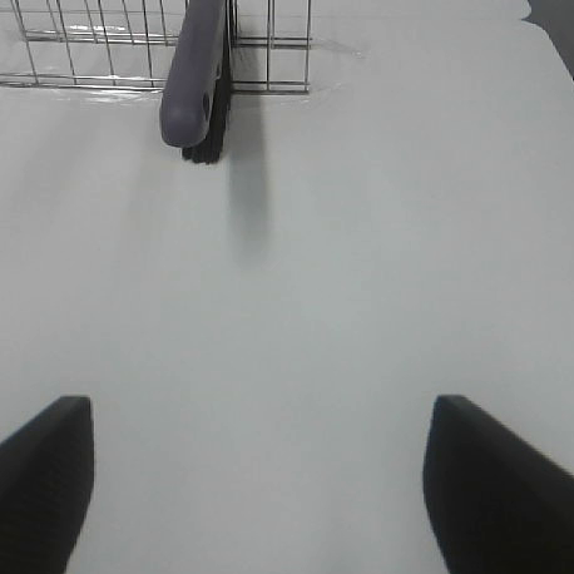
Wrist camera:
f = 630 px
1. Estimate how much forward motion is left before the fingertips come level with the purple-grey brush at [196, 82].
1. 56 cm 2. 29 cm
2.
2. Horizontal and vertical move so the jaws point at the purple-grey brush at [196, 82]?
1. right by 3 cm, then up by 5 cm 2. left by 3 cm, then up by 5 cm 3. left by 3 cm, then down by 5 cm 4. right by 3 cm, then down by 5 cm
2.
